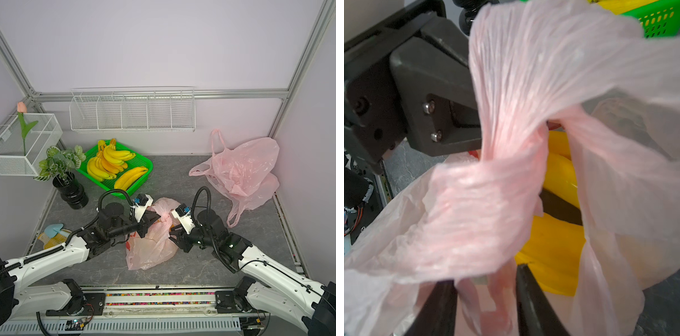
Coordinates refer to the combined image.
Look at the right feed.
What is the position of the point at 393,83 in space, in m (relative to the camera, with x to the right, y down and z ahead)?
(-0.059, -0.039, 0.091)

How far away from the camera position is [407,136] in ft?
0.384

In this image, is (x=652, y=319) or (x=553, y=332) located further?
(x=652, y=319)

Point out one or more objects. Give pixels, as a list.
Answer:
- handle (485, 311)

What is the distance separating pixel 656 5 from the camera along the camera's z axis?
285 millimetres

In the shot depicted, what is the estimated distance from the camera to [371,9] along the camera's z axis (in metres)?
0.086

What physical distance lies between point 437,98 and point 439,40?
1.11 inches

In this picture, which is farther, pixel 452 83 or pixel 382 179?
pixel 382 179

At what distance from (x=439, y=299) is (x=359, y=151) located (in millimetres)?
81

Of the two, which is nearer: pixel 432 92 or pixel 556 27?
pixel 556 27

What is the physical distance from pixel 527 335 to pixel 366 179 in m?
0.446

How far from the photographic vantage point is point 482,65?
0.222 ft

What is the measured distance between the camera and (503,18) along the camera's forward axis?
6.5cm

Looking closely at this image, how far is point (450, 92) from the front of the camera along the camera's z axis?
0.090 meters

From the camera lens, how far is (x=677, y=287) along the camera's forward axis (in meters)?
0.215

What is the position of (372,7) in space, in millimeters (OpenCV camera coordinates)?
(-67, -73, 86)

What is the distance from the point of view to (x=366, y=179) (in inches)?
15.10
